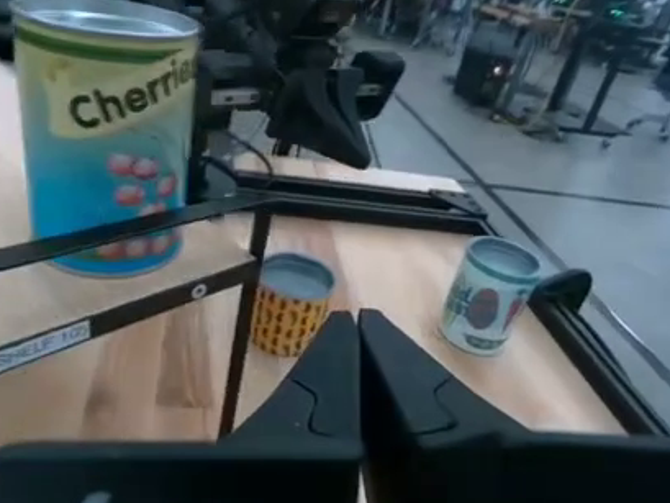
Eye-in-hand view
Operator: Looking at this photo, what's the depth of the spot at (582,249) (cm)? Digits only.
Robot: 283
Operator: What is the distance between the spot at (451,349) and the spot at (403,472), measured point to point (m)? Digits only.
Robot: 0.42
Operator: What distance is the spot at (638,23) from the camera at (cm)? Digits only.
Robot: 451
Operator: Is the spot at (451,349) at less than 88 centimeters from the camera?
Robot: Yes.
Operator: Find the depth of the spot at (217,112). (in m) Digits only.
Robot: 0.37
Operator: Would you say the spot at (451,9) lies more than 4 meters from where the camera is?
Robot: Yes.
